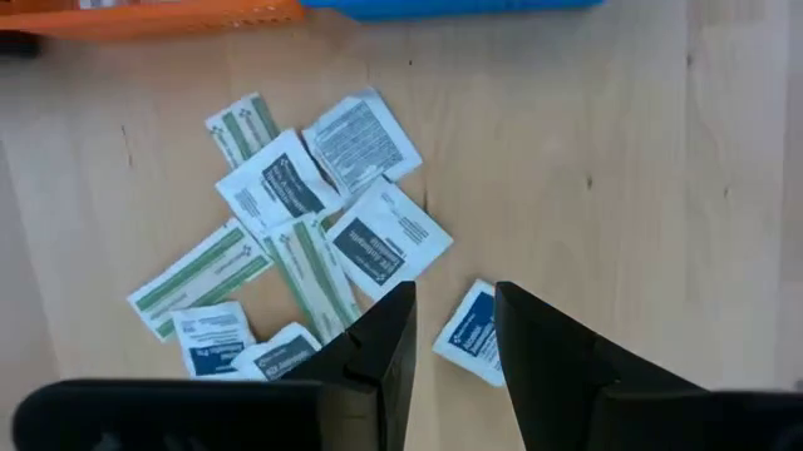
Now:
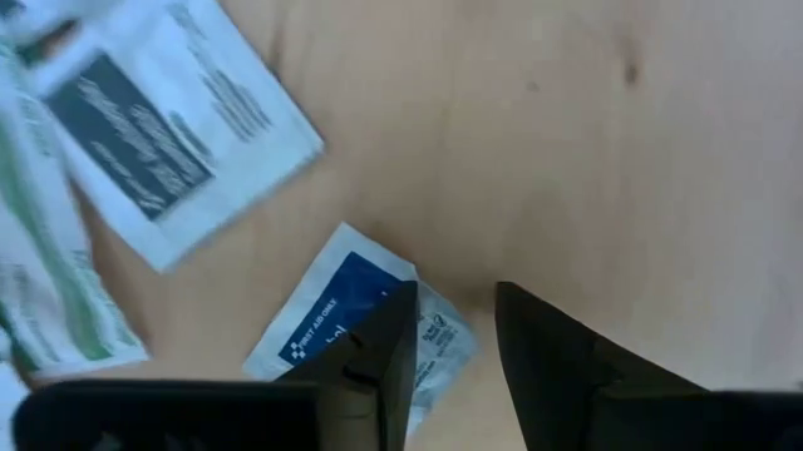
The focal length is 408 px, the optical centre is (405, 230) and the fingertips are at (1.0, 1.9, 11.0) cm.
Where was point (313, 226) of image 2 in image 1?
[453, 278]
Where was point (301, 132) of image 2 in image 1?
[442, 236]
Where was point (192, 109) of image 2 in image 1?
[394, 234]
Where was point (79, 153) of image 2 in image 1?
[349, 261]
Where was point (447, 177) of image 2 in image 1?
[509, 246]
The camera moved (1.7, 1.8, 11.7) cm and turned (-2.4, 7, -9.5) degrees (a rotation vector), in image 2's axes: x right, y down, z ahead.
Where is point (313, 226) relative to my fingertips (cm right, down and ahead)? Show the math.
In image 1: (453, 278)
Lens distortion: small
Without the rotation = (453, 278) rotated by (2.4, -7, 9.5) degrees = (396, 264)
Disparity in x = 396 − 313 = 83 px
Pixels from centre = 396 − 405 = -9 px
Depth = (focal length × move right − pixels from centre × move ahead) ÷ disparity = (408 × 1.7 − (-9) × 11.7) ÷ 83 = (693.6 − (-105.3)) ÷ 83 = 798.9 ÷ 83 = 9.6 cm
Right of the camera = (x − centre x) × depth ÷ focal length = (313 − 405) × 9.6 ÷ 408 = -2.2 cm
Down from the camera = (y − centre y) × depth ÷ focal length = (226 − 230) × 9.6 ÷ 408 = -0.1 cm
Offset = (right, down, depth) − fingertips = (-2.2, -0.1, 9.6) − (1.0, 1.9, 11.0) = (-3.2, -2.0, -1.4) cm
Would the fingertips close on that exact spot? no
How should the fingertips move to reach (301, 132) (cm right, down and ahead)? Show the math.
In image 1: (442, 236)
Lens distortion: small
Without the rotation = (442, 236) rotated by (2.4, -7, 9.5) degrees = (392, 221)
Disparity in x = 392 − 301 = 91 px
Pixels from centre = 392 − 405 = -13 px
Depth = (focal length × move right − pixels from centre × move ahead) ÷ disparity = (408 × 1.7 − (-13) × 11.7) ÷ 91 = (693.6 − (-152.1)) ÷ 91 = 845.7 ÷ 91 = 9.3 cm
Right of the camera = (x − centre x) × depth ÷ focal length = (301 − 405) × 9.3 ÷ 408 = -2.4 cm
Down from the camera = (y − centre y) × depth ÷ focal length = (132 − 230) × 9.3 ÷ 408 = -2.2 cm
Offset = (right, down, depth) − fingertips = (-2.4, -2.2, 9.3) − (1.0, 1.9, 11.0) = (-3.4, -4.1, -1.7) cm
Would the fingertips close on that exact spot? no
